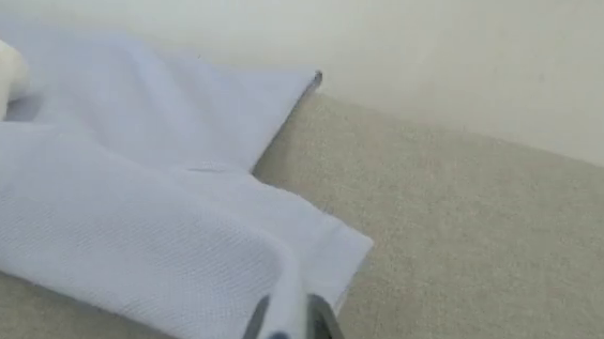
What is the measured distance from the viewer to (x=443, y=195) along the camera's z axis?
0.318 m

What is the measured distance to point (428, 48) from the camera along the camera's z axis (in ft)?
1.622

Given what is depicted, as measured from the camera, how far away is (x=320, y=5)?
19.39 inches

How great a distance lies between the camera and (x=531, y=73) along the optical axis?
48.5 cm

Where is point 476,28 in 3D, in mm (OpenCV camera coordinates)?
(148, -119, 474)

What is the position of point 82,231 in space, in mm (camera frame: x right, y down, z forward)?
(-71, 20, 169)

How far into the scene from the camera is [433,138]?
1.220ft

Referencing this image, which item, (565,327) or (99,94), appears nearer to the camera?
(565,327)

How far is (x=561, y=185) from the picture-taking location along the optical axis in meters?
0.355

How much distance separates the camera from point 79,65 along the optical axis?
34.0 cm

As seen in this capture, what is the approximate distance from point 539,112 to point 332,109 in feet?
0.779

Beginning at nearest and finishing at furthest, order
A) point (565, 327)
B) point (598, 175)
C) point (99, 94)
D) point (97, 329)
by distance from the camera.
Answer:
point (97, 329) < point (565, 327) < point (99, 94) < point (598, 175)

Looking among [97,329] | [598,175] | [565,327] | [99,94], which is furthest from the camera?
[598,175]

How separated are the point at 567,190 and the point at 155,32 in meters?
0.403

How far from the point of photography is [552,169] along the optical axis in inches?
14.58

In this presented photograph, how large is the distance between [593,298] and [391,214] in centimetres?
11.4

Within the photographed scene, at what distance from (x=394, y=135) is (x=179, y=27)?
27.7cm

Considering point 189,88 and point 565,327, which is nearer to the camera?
point 565,327

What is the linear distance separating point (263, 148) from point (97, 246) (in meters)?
0.152

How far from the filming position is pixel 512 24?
465 millimetres

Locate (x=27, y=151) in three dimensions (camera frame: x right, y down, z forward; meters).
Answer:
(-0.094, -0.006, 0.181)

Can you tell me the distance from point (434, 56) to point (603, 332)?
305 mm
